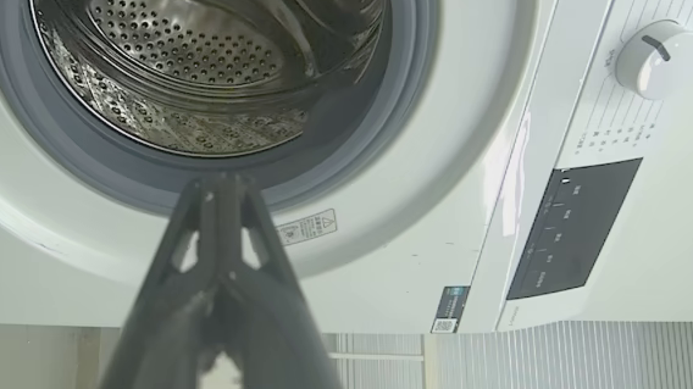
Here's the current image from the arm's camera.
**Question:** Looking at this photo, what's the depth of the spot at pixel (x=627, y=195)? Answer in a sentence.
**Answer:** It's about 594 millimetres away.

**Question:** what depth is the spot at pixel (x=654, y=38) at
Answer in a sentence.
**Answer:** The spot at pixel (x=654, y=38) sits about 470 millimetres away.

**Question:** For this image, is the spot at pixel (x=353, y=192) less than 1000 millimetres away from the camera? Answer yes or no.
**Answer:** yes

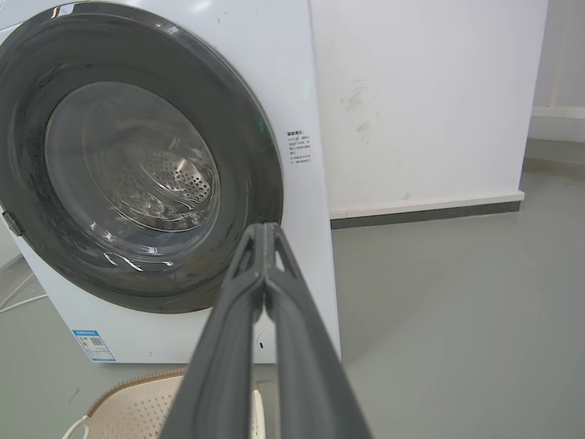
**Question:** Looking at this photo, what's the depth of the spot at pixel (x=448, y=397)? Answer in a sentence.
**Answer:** It's about 605 millimetres away.

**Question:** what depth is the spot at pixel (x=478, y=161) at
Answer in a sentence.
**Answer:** The spot at pixel (x=478, y=161) sits about 1054 millimetres away.

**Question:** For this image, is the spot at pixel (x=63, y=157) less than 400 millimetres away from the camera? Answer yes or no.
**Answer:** no

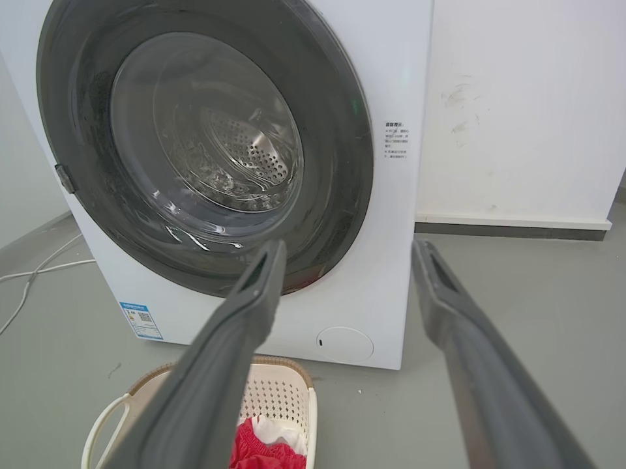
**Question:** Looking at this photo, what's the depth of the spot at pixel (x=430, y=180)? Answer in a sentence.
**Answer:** It's about 1028 millimetres away.

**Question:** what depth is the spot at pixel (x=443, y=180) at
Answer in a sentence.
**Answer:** The spot at pixel (x=443, y=180) sits about 1019 millimetres away.

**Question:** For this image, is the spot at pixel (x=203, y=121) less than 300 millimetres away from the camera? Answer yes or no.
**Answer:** no

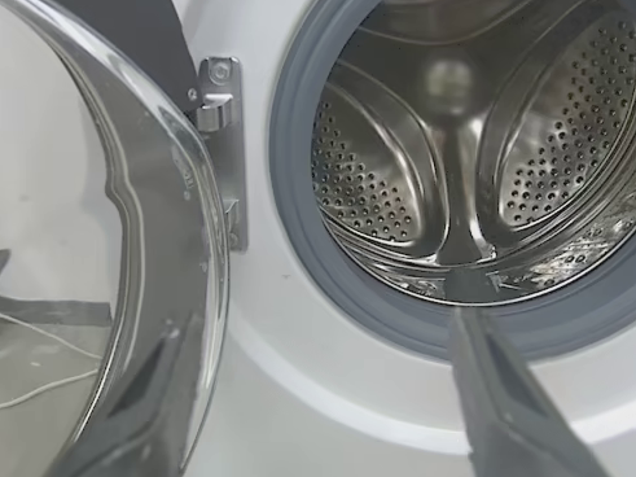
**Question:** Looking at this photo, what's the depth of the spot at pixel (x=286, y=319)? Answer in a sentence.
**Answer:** It's about 523 millimetres away.

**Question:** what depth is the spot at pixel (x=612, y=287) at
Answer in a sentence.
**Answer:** The spot at pixel (x=612, y=287) sits about 504 millimetres away.

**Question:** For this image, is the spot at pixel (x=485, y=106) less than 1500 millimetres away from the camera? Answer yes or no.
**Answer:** yes

